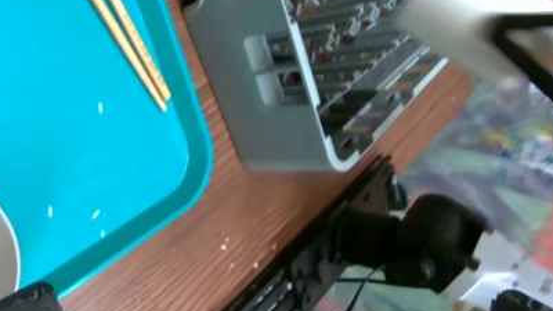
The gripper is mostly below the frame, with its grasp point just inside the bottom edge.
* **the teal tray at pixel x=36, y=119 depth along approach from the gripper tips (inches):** 8
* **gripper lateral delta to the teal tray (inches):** left by 6
